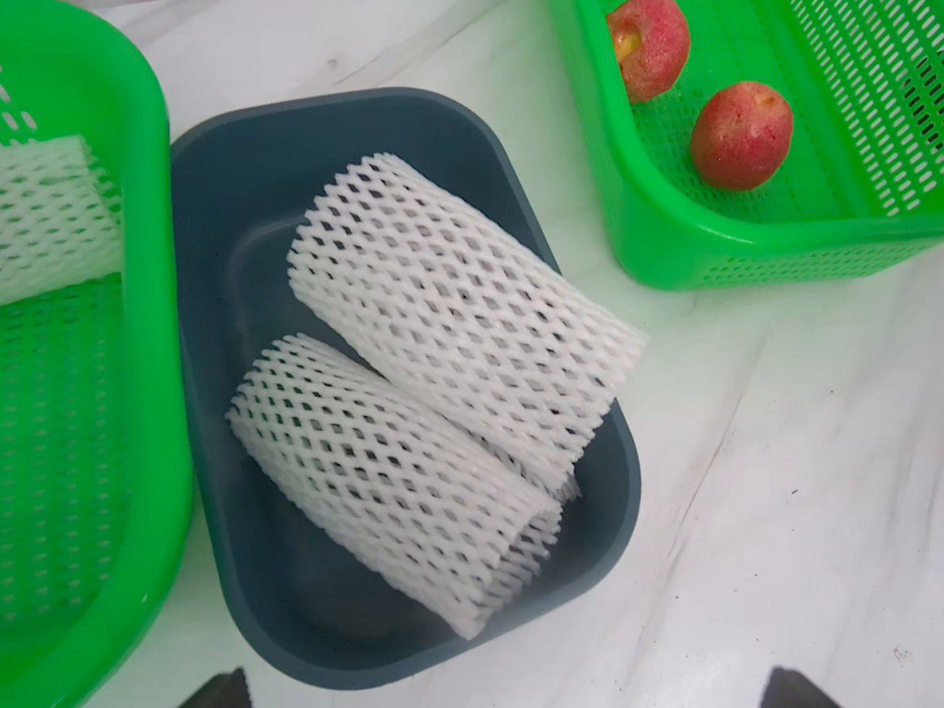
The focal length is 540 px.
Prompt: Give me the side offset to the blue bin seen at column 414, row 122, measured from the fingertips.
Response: left: 4.9 cm

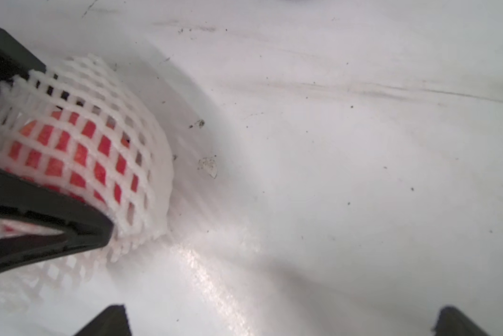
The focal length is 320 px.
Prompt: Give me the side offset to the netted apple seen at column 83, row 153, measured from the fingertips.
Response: left: 8.0 cm

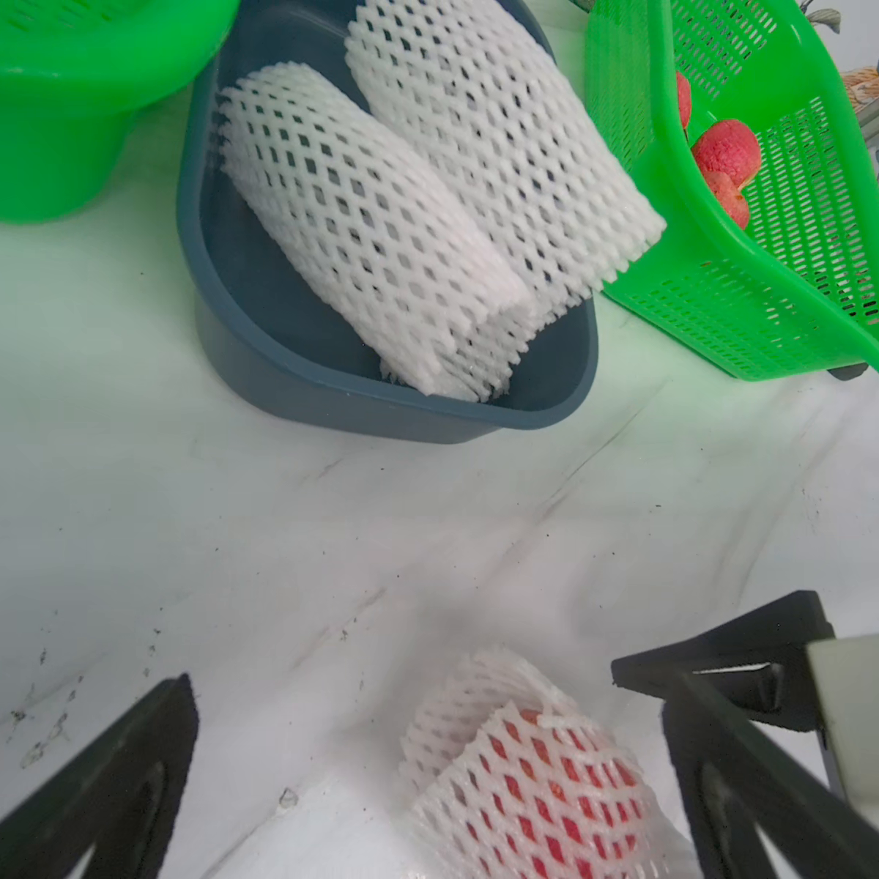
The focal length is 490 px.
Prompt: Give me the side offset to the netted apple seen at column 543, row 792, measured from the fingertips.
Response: right: 3.2 cm

